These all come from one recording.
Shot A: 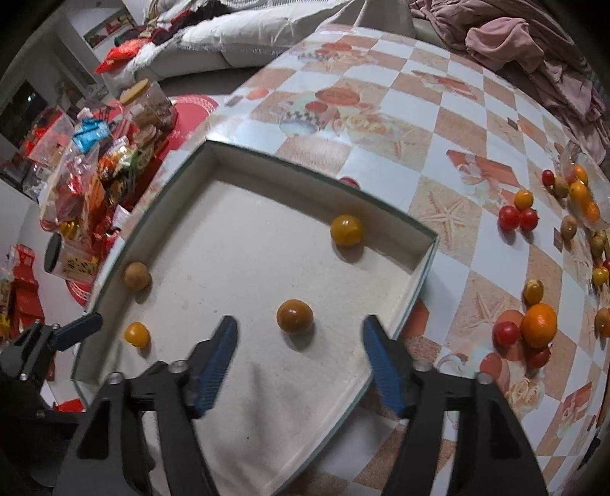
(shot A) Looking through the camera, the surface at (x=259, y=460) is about 124 mm away.
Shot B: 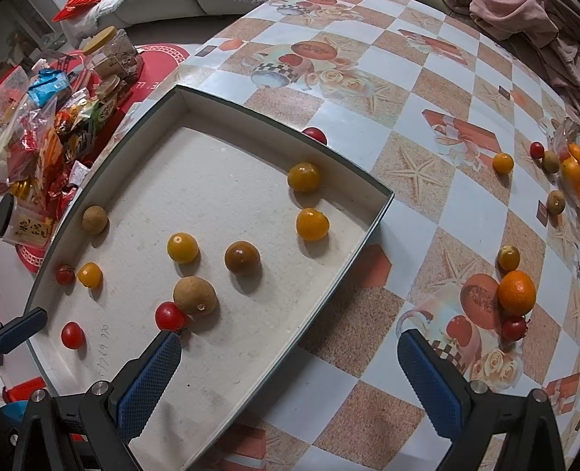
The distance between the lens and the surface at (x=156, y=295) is 170 mm.
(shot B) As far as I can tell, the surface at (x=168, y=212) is 189 mm from the camera.
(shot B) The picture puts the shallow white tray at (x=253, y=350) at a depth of 157 mm.
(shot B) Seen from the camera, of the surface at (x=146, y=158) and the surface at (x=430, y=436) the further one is the surface at (x=146, y=158).
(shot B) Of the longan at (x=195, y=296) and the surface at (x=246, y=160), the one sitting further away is the surface at (x=246, y=160).
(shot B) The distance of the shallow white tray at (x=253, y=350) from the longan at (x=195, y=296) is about 53 mm.
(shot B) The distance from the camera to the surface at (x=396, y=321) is 161 mm.
